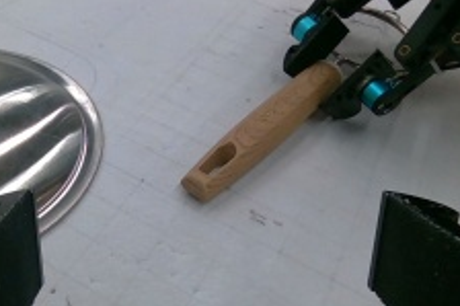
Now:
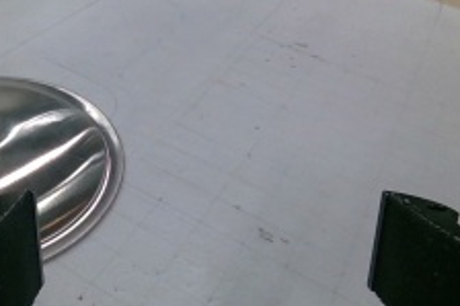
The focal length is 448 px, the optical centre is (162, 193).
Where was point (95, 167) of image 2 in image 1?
[71, 146]
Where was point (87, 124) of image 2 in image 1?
[64, 100]
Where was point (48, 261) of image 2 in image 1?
hidden
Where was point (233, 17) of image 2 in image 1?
out of view
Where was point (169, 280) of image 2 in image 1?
[151, 269]
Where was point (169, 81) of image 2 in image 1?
[153, 50]
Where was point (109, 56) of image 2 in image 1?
[89, 24]
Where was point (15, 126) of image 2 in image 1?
out of view
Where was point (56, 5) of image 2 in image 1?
out of view
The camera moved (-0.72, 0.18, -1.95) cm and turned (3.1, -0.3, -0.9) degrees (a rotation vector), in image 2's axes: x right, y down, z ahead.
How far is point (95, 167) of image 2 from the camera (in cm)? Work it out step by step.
Match in image 1: (71, 146)
Lens distortion: small
Corrected for the turn = (71, 146) rotated by (-3.1, 0.3, 0.9) degrees = (74, 169)
Parallax in x = 74 - 95 = -21 px
Pixels from centre = 74 - 162 = -88 px
Depth = (focal length · move right - pixels from centre · move ahead) / parallax = (448 · (-0.72) - (-88) · (-1.95)) / (-21) = (-322.56 - 171.6) / (-21) = -494.16 / (-21) = 23.5 cm
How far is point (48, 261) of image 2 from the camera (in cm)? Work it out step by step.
Match in image 1: hidden, so can't triangulate
Depth ≈ 20.1 cm
